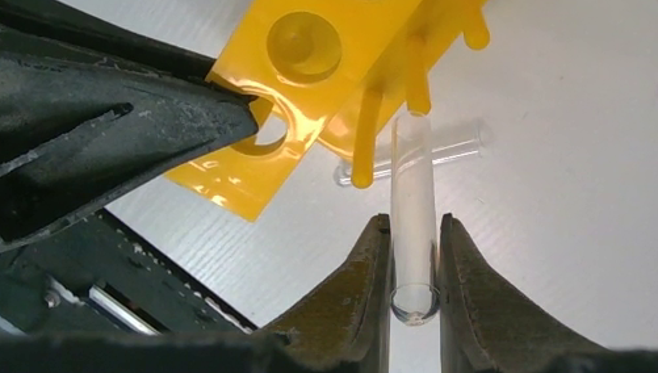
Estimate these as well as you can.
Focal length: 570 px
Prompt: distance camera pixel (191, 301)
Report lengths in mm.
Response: It's 362 millimeters away.

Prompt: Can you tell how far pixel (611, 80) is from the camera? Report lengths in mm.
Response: Somewhere near 240 millimeters.

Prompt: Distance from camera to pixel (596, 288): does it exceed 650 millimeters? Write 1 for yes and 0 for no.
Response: 0

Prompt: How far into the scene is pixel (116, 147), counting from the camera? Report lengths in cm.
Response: Somewhere near 18.2 centimeters.

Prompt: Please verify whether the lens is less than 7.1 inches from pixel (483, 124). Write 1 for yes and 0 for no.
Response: 0

